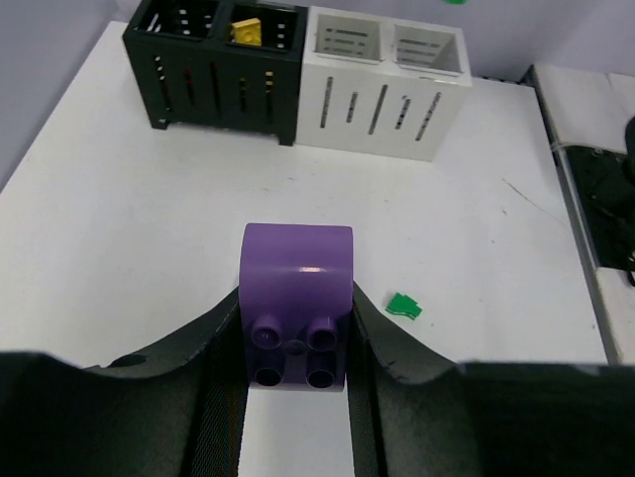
Q1. Say the depth of the surface at (167, 323).
1. 9.5 in
2. 25.3 in
3. 15.5 in
A1. 3

Q2. Say the depth of the surface at (218, 277).
1. 31.1 in
2. 107.9 in
3. 57.9 in
4. 16.7 in
A2. 4

Q3. The surface at (16, 109) and the surface at (249, 15): distance?
1. 11.7 in
2. 16.9 in
A3. 1

